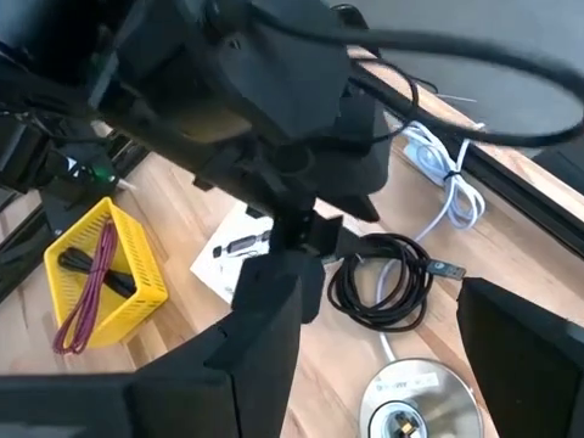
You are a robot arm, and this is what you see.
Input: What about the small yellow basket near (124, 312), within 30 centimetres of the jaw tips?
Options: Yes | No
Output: No
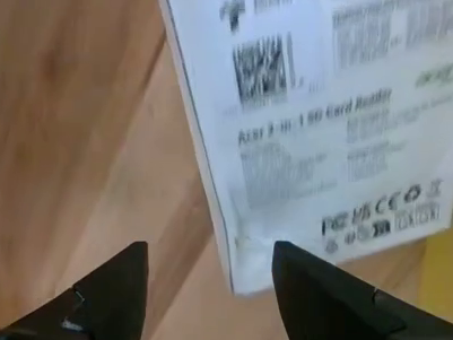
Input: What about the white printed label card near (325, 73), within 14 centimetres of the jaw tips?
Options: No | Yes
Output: Yes
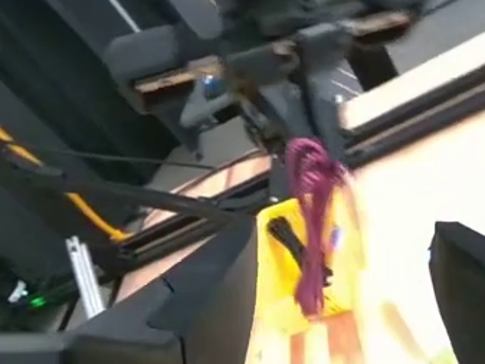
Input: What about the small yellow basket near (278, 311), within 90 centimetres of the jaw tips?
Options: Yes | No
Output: Yes
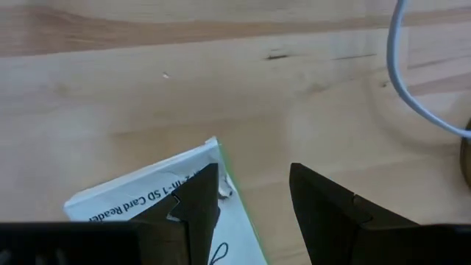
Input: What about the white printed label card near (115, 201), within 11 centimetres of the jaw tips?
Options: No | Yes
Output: Yes
